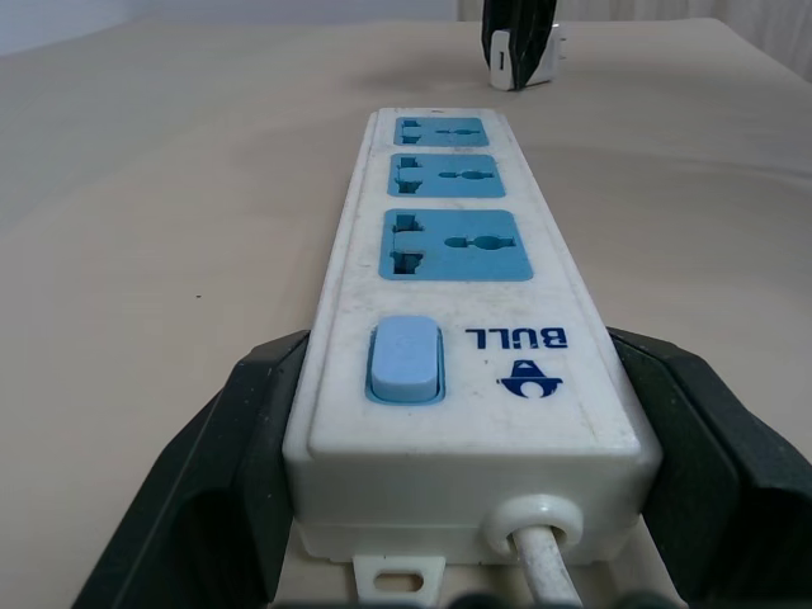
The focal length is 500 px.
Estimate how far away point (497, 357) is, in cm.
8.6
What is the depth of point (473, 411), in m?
0.08
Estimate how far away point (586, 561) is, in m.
0.09
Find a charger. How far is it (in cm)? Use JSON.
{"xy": [501, 61], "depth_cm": 33.7}
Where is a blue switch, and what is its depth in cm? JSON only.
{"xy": [406, 360], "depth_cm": 8.0}
